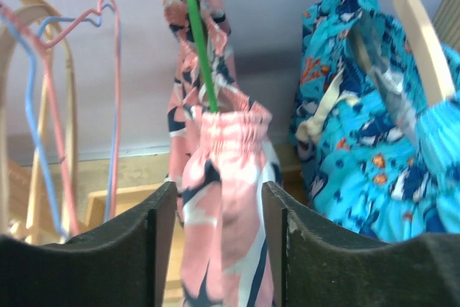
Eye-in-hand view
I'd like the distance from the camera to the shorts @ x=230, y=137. 17.0 centimeters
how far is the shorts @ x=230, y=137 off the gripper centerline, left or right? 0.7 centimeters right
